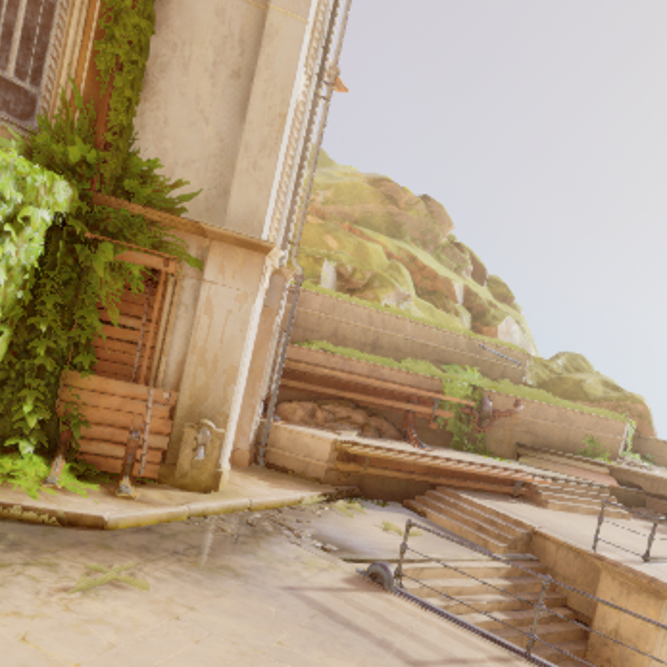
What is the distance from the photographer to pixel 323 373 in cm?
1650

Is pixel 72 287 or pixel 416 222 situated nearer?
pixel 72 287

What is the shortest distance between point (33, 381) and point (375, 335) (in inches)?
405

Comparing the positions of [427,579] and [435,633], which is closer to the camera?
[435,633]

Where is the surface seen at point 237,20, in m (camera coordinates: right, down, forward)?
(-1.58, -5.21, 11.35)

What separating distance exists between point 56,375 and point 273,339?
4.93 m

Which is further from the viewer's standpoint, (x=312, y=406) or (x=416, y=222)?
(x=416, y=222)

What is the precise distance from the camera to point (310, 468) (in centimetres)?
1380

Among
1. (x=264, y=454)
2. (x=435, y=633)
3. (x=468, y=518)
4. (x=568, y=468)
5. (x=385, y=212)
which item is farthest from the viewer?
(x=385, y=212)

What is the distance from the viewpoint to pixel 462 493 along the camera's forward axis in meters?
14.4

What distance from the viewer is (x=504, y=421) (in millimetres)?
18233

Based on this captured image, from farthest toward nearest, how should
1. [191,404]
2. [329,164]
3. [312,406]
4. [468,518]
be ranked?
[329,164]
[312,406]
[468,518]
[191,404]

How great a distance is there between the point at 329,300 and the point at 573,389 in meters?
12.5

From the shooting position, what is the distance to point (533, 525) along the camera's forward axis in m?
11.9

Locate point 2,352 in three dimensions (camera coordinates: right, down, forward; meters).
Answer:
(-4.91, 0.36, 9.55)

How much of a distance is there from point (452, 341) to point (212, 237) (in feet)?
34.6

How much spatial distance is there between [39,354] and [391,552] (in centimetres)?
650

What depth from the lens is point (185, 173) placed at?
11117 mm

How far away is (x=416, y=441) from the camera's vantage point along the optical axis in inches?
641

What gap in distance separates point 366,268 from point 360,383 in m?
7.18

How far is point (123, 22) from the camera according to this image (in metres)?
10.6

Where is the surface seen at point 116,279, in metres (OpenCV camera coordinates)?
(-3.56, -0.81, 10.62)

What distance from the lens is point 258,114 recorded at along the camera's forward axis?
37.1 ft
